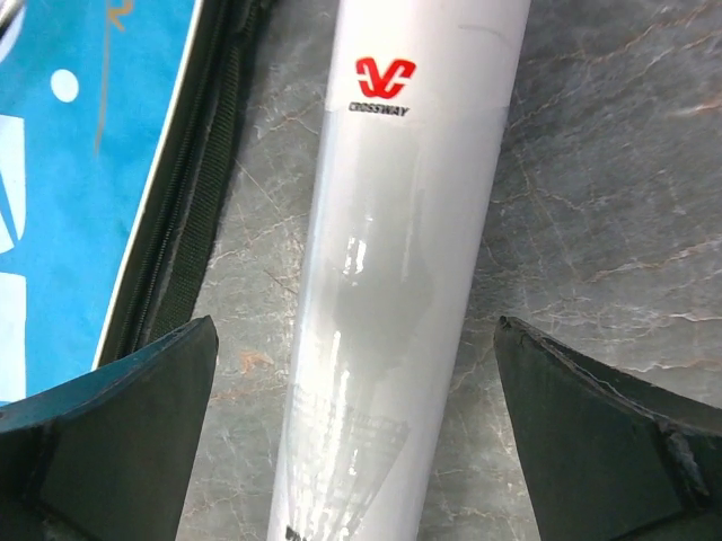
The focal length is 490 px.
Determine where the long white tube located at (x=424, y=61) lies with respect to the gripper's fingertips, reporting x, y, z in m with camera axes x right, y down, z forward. [0.021, -0.081, -0.002]
